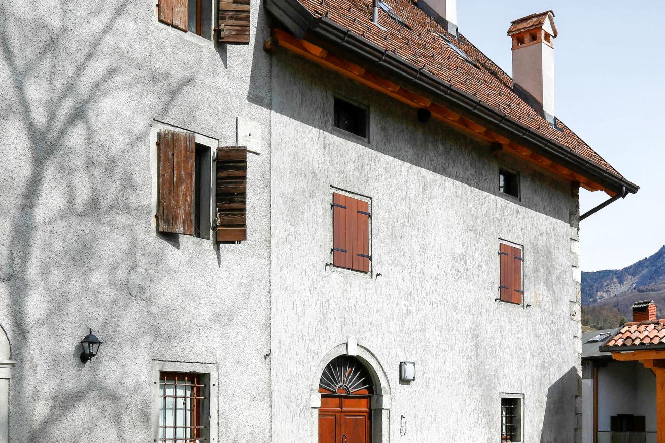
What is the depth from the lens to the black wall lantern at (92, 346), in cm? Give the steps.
Edge pixels: (99, 338), (80, 359)
Physical size across the line of sight ≈ 30.6 cm
Apparent size = √((99 - 80)² + (359 - 338)²) = 28 px
Focal length ≈ 900 px
Distance from the camera = focal length × physical size / apparent size = 900 × 30.6 / 28 = 983.6 cm
